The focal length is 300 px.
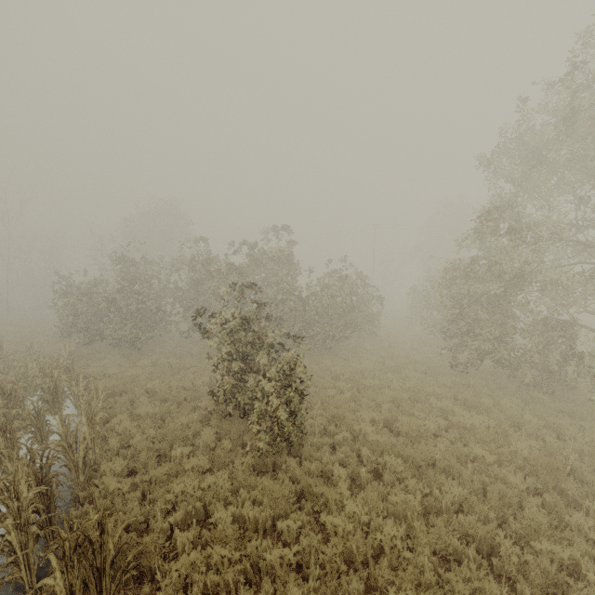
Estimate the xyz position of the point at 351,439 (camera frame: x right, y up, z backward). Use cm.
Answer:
(164, -427, -897)

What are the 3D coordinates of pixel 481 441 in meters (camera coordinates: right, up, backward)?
(5.06, -3.96, -8.20)

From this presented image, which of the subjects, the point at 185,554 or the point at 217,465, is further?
the point at 217,465

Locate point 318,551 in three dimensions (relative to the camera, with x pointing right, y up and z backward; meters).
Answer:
(0.36, -4.38, -5.12)

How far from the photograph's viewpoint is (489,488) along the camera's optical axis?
21.7 feet

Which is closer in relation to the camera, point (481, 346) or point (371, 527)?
point (371, 527)

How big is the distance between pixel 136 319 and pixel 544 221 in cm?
2061

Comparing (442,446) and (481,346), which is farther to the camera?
(481,346)

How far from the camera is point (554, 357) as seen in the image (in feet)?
36.0

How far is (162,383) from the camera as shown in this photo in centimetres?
1298

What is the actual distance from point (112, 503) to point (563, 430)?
12.1 meters

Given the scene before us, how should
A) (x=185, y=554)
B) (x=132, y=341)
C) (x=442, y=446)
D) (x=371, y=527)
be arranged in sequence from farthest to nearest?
1. (x=132, y=341)
2. (x=442, y=446)
3. (x=371, y=527)
4. (x=185, y=554)

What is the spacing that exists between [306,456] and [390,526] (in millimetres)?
2802

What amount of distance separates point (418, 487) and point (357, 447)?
1.85m

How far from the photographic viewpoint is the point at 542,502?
648cm

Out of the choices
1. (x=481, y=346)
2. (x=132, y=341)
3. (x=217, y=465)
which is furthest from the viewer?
(x=132, y=341)

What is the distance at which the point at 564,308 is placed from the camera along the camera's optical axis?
10453 mm

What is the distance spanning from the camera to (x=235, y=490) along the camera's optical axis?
21.7 feet

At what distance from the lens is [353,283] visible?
19.1m

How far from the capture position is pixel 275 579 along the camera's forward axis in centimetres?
487

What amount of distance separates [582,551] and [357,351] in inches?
474

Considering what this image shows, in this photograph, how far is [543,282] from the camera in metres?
11.2

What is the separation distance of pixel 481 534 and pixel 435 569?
3.25 feet
